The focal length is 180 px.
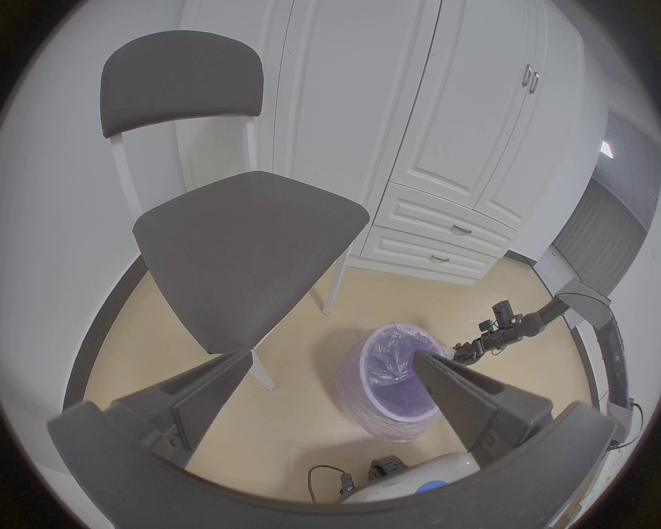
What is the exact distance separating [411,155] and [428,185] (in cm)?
12.8

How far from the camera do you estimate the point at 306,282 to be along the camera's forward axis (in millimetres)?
217

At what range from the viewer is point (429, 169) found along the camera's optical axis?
0.523 meters

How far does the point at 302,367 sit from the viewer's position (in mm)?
517

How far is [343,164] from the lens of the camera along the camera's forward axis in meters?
0.539

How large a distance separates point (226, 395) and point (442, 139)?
0.733 m

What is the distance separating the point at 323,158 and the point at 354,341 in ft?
2.100

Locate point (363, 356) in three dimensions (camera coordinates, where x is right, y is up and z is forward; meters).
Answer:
(0.070, -0.192, 0.350)

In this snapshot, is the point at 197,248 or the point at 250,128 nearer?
the point at 197,248

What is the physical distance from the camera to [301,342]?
57.8 cm

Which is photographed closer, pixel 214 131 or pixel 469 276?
pixel 214 131

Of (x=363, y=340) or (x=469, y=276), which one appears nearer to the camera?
(x=363, y=340)

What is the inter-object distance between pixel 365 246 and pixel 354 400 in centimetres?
59.5

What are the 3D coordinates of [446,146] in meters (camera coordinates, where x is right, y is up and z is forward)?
(0.385, 0.394, 0.459)

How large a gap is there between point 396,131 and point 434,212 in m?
0.342

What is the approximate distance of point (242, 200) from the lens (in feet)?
1.033

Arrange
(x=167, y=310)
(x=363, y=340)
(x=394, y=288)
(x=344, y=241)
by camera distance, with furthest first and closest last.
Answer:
1. (x=394, y=288)
2. (x=167, y=310)
3. (x=363, y=340)
4. (x=344, y=241)

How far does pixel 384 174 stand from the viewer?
551 millimetres

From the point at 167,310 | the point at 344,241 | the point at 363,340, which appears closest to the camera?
the point at 344,241

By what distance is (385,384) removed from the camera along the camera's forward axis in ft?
1.276

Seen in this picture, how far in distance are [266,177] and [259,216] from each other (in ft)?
0.674

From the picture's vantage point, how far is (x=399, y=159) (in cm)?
51.2

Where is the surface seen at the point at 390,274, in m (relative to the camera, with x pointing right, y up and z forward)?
(0.317, -0.045, 0.901)
